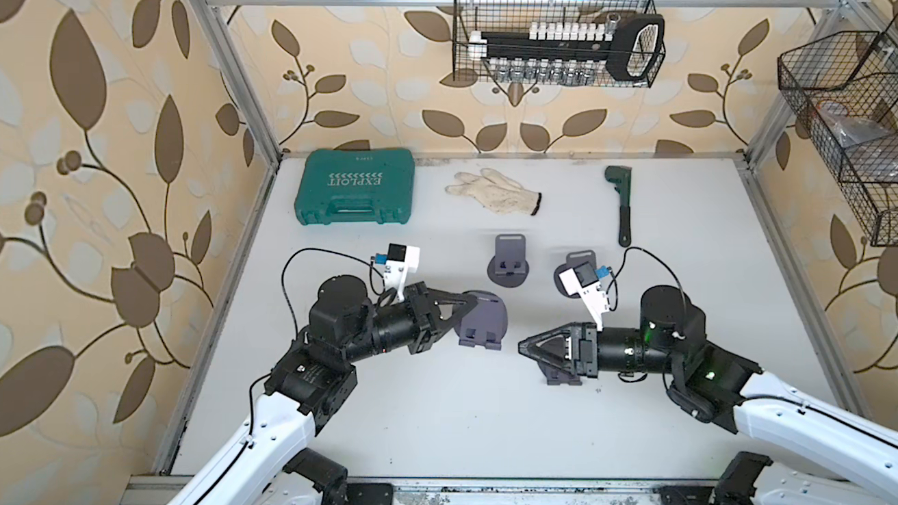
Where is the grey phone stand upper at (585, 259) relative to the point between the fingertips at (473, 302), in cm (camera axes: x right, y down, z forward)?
20.8, -3.5, 23.8
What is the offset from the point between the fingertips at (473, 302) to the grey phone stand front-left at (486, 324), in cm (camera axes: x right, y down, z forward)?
1.7, 2.8, -1.8
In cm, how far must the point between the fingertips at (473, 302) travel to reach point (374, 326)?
15.1
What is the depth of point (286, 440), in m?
0.515
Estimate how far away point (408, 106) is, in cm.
115.9
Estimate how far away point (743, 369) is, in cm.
58.2
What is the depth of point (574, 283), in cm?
67.6
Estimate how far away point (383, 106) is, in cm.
114.7
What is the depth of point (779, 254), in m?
1.071
